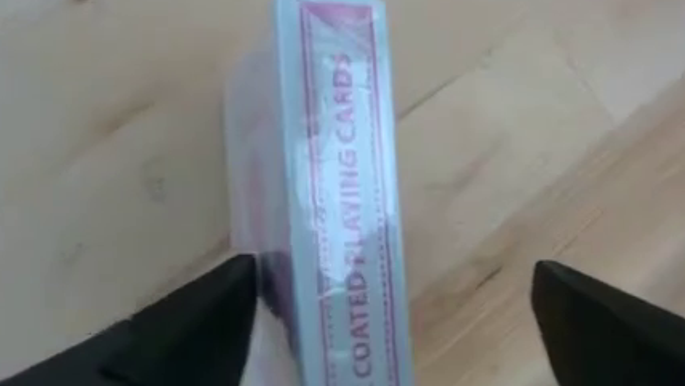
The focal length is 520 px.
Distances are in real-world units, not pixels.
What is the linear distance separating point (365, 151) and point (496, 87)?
3.40 inches

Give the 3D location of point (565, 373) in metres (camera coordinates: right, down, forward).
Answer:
(0.040, 0.032, 0.093)

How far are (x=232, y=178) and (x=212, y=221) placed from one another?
0.016 meters

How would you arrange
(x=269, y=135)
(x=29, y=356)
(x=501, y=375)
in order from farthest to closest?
(x=501, y=375) > (x=29, y=356) > (x=269, y=135)

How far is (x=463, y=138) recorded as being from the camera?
157mm

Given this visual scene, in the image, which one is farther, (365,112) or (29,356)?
(29,356)

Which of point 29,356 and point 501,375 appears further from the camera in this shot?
point 501,375

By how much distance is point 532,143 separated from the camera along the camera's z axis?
0.161 metres

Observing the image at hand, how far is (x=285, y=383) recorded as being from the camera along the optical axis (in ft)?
0.319

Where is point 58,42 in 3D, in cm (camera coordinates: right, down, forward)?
(-7.6, -4.0, 13.9)

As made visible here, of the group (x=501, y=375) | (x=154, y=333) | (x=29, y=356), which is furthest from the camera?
(x=501, y=375)

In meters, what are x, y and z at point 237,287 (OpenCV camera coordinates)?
(-0.018, 0.017, 0.092)

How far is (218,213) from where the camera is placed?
145 mm

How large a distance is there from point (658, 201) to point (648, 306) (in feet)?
0.342

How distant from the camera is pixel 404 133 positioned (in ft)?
0.506

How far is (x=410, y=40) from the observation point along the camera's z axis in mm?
155

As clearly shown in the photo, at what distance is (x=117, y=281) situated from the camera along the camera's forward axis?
0.459ft

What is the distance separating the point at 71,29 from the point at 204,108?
4.0 centimetres

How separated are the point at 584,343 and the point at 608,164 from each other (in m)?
0.098

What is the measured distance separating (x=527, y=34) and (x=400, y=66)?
0.043 m

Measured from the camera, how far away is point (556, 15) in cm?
16.4

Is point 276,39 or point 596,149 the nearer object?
point 276,39

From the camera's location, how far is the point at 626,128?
0.549ft
